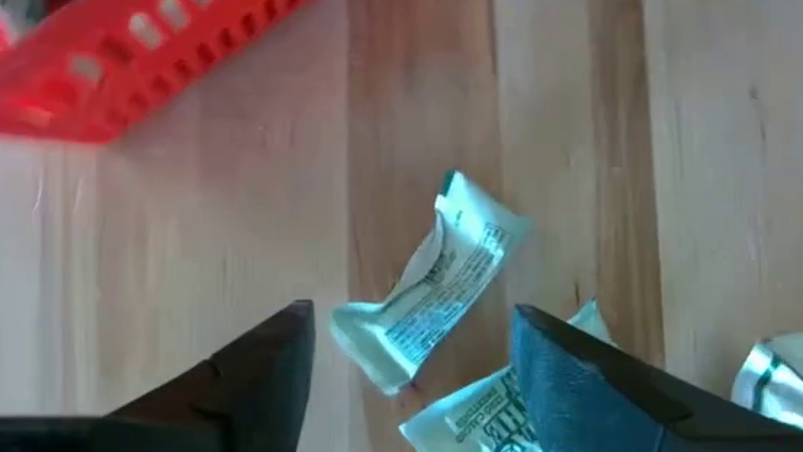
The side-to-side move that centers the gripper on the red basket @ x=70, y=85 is 73 mm to the left.
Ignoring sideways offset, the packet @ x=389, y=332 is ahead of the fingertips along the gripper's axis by 16 mm.
